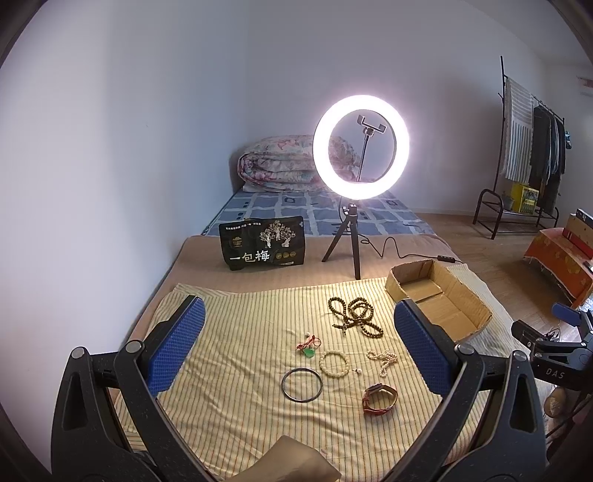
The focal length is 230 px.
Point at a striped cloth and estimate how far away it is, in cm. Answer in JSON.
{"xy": [225, 402], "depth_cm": 29.5}
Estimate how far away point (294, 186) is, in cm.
135.2
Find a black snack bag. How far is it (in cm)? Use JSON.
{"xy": [248, 241], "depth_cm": 61.2}
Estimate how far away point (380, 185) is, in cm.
55.1
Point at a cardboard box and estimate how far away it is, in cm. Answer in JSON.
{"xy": [451, 307], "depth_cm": 46.8}
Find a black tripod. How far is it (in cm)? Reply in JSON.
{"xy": [351, 220], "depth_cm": 59.5}
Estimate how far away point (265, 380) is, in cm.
34.4
